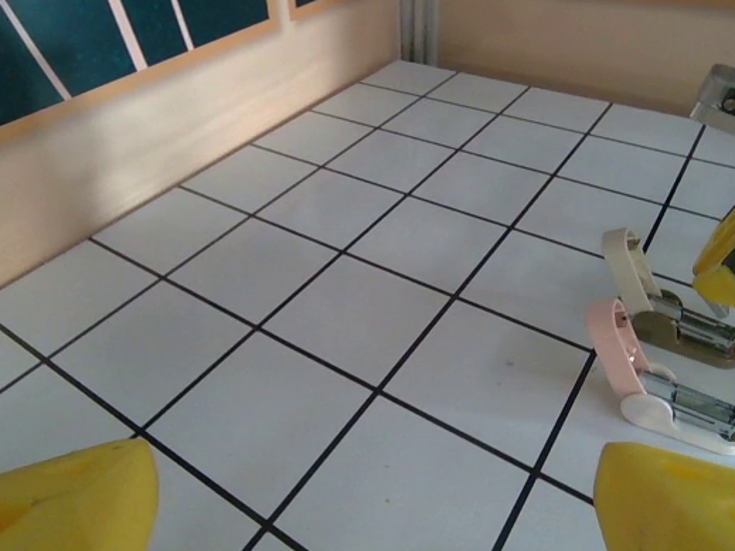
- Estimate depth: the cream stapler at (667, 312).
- 13.8 in
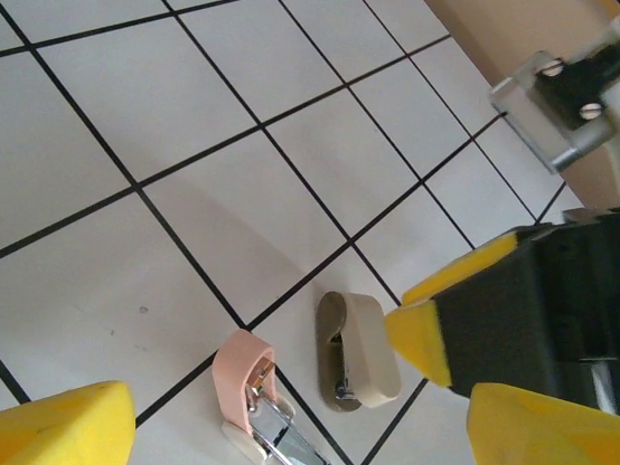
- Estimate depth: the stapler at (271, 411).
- 8.2 in
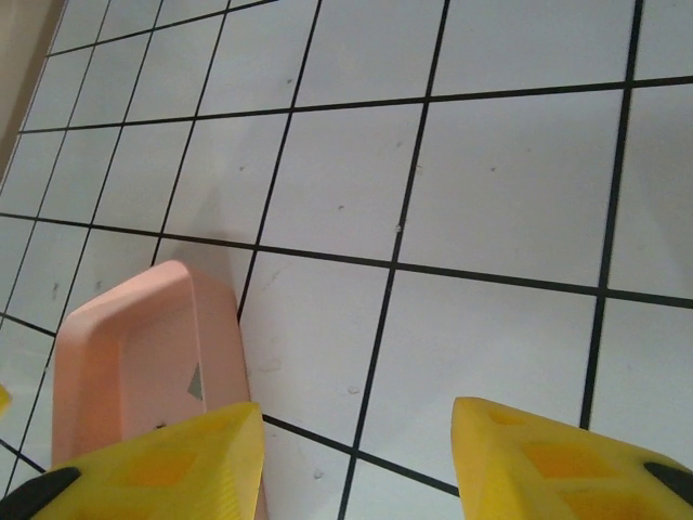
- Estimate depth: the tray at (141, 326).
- 12.5 in
